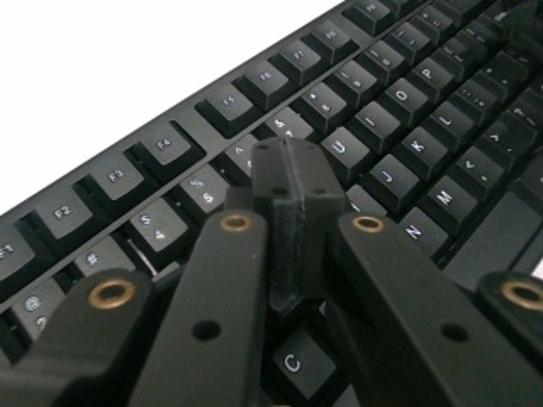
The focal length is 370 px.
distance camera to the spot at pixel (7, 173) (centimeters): 13
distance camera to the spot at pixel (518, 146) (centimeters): 14
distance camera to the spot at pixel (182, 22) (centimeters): 18
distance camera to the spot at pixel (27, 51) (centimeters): 16
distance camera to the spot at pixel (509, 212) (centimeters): 13
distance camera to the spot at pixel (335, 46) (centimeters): 15
